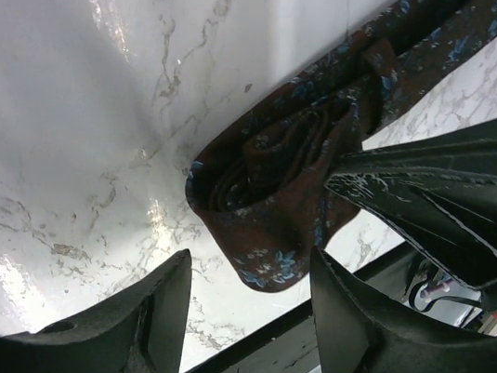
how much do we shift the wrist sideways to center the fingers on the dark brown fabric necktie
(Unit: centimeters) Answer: right: 0.2
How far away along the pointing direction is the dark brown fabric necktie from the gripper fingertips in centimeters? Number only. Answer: 2.1
